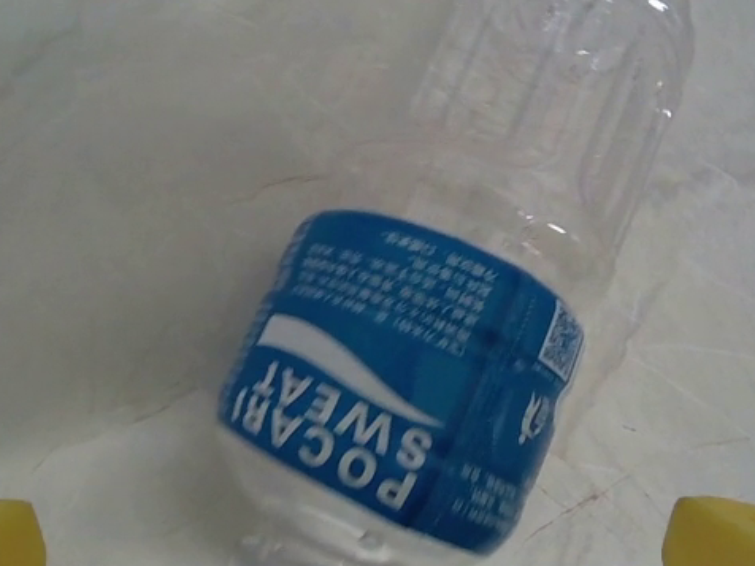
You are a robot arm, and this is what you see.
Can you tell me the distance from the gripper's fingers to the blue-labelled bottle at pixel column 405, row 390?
around 23 mm
